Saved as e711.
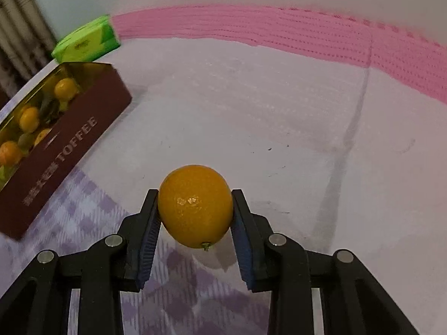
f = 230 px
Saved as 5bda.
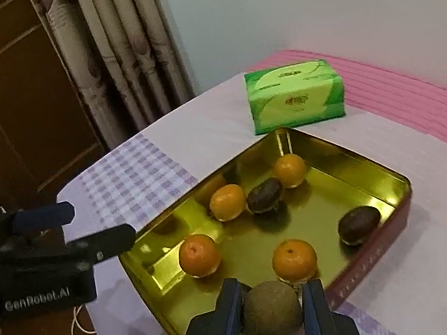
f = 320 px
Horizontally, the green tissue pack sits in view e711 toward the left.
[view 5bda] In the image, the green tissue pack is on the right.
